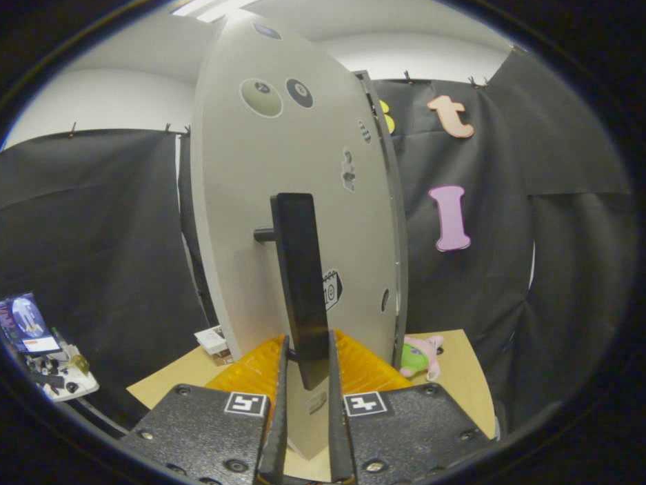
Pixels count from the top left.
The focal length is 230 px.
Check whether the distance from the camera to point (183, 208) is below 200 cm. Yes
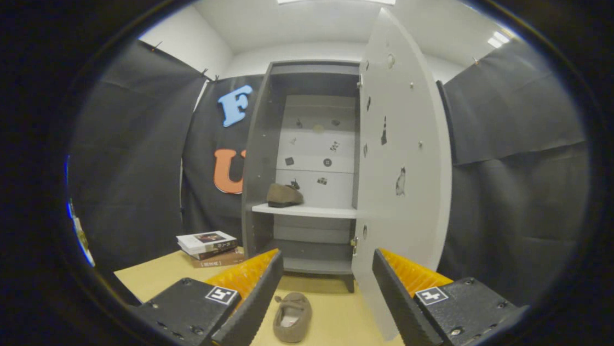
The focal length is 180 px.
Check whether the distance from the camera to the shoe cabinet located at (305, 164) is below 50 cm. No
